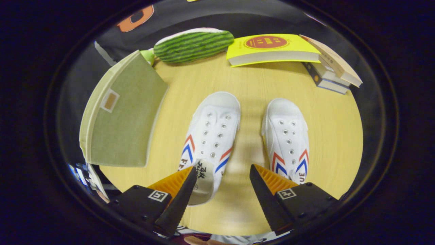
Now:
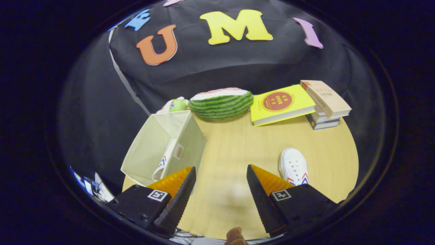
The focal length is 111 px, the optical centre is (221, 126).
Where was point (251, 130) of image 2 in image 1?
[226, 72]
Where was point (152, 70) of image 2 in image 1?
[126, 35]
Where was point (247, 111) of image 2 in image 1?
[223, 52]
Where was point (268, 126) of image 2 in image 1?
[251, 68]
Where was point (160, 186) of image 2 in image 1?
on the gripper
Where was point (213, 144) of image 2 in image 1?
[174, 91]
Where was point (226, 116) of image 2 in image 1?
[192, 55]
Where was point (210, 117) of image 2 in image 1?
[173, 60]
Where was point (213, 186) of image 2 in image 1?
[166, 149]
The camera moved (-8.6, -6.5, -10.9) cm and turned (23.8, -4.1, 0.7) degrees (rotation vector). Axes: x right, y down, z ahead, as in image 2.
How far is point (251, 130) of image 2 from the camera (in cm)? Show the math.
Same point in image 1: (226, 72)
Lens distortion: too large to triangulate
Estimated depth ≈ 43.9 cm
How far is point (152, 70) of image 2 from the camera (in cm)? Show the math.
Same point in image 1: (126, 35)
Lens distortion: too large to triangulate
Estimated depth ≈ 58.2 cm
